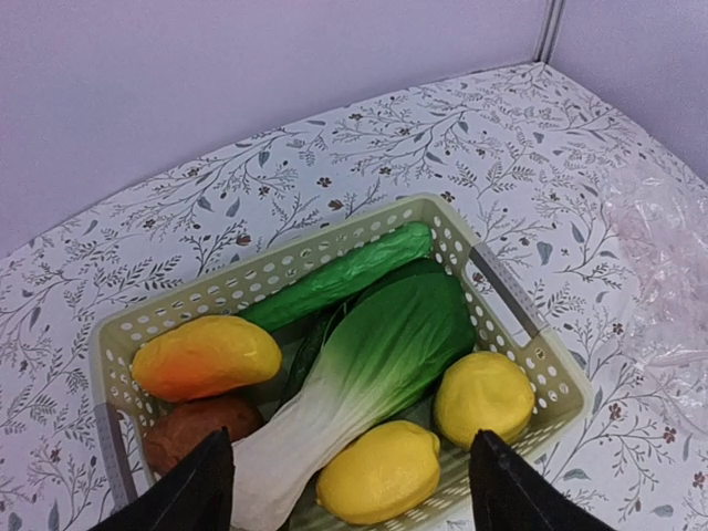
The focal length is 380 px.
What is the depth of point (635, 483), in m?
0.220
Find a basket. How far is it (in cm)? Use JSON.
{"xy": [561, 386], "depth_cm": 21.4}
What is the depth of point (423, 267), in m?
0.290
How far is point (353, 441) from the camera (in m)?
0.218
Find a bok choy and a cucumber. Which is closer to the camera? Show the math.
Bok choy: pixel (406, 329), depth ~ 24.9 cm
Cucumber: pixel (352, 271), depth ~ 28.8 cm
Compare the depths: 24.9 < 28.8
Answer: bok choy
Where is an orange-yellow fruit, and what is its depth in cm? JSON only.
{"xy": [215, 354], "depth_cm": 23.4}
